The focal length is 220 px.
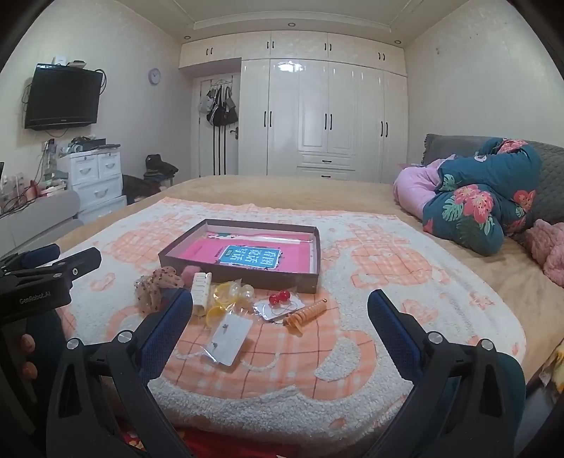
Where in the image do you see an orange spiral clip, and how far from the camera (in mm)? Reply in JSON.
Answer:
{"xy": [307, 314], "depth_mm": 280}

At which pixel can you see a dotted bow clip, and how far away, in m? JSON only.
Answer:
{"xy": [155, 285], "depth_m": 0.273}

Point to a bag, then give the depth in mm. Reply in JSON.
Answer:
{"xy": [229, 296], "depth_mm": 281}

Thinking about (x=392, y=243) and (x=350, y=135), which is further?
(x=350, y=135)

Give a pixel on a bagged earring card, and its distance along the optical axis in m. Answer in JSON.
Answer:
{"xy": [227, 335], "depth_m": 0.227}

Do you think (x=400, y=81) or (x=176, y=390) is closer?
(x=176, y=390)

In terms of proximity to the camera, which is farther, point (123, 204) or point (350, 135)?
point (350, 135)

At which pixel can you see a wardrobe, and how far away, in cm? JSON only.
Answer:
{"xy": [328, 116], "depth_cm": 252.3}

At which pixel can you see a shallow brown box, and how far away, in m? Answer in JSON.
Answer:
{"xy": [240, 273], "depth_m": 0.351}

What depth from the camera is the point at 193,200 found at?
91.2 centimetres

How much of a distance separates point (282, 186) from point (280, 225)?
2.744 ft

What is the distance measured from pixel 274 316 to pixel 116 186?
1.802 meters

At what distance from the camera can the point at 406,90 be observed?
2.225m

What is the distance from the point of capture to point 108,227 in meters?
0.548

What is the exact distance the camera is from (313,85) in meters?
2.384

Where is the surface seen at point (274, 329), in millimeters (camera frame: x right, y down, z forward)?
(-7, 128, 264)

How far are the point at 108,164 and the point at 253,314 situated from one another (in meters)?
1.771

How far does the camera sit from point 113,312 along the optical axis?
0.247m

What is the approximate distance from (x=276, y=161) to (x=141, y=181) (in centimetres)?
174.2

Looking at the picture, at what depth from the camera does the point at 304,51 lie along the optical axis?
2.189m

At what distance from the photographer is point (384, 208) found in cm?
95.6

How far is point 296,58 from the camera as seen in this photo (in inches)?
88.22

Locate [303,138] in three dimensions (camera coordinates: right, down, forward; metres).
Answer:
(0.308, -1.224, 2.658)
